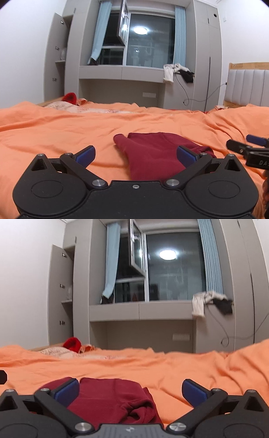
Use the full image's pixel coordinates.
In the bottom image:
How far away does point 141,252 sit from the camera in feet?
8.250

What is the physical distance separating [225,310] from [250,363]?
1.395 m

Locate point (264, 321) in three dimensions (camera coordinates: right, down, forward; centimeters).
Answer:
(158.1, -12.4, 148.9)

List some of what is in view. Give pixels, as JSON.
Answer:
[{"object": "garment", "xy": [111, 399]}]

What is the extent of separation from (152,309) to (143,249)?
1341 millimetres

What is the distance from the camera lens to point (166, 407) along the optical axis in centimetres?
31.3

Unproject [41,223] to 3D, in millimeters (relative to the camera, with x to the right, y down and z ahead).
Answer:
(-1386, -1634, 1749)

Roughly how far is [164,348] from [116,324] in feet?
2.771

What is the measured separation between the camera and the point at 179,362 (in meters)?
0.663

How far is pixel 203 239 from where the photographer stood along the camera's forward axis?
211.5cm

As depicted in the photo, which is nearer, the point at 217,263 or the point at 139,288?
the point at 217,263

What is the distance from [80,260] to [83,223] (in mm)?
740

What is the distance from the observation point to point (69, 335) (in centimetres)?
248.2

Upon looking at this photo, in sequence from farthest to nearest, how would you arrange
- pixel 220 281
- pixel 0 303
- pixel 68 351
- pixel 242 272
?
1. pixel 220 281
2. pixel 242 272
3. pixel 0 303
4. pixel 68 351

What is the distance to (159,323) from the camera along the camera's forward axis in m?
2.393

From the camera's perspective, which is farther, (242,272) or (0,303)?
(242,272)

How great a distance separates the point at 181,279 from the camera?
2.628m

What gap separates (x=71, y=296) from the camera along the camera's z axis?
2435 millimetres
